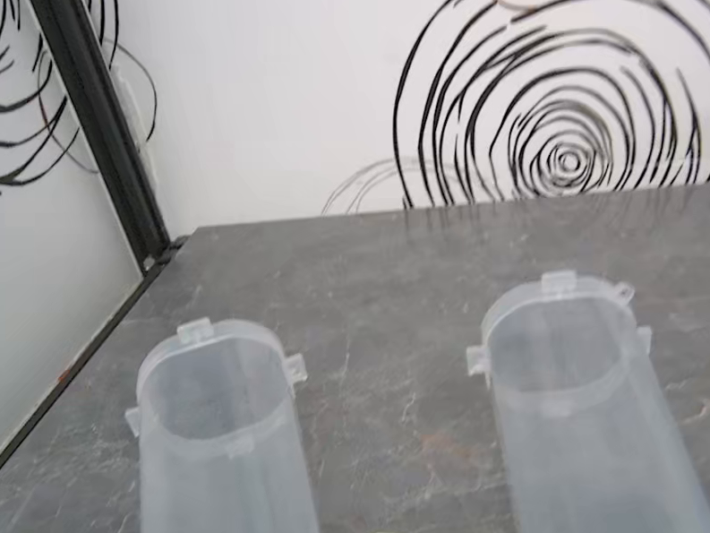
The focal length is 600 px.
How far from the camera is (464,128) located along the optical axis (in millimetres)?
571

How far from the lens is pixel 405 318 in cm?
42.8

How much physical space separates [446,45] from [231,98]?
21.3cm

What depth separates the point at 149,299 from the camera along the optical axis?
519 mm

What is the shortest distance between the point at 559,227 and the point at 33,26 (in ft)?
1.582

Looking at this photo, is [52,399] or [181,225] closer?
[52,399]

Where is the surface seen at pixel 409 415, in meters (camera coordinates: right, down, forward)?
(0.033, 0.081, 0.345)

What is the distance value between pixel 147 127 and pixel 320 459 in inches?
16.68

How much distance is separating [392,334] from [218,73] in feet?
1.057

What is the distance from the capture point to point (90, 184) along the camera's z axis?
598mm

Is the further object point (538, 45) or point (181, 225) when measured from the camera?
point (181, 225)

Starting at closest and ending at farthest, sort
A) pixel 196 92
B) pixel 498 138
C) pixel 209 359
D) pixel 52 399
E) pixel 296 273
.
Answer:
pixel 209 359 → pixel 52 399 → pixel 296 273 → pixel 498 138 → pixel 196 92

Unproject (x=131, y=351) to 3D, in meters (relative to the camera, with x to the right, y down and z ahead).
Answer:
(-0.163, 0.060, 0.457)

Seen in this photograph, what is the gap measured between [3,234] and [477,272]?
37.1 centimetres

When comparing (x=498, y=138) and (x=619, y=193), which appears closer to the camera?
(x=619, y=193)

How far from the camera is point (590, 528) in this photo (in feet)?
0.646

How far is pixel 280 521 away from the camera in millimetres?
232

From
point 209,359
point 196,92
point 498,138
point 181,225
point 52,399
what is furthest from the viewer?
point 181,225

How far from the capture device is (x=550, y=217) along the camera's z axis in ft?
1.679

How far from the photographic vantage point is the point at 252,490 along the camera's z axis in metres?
0.245

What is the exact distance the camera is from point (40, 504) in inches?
13.58

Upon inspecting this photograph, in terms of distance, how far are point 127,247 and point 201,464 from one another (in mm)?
439

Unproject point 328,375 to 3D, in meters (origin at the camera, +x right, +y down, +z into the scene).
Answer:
(-0.016, 0.067, 0.391)
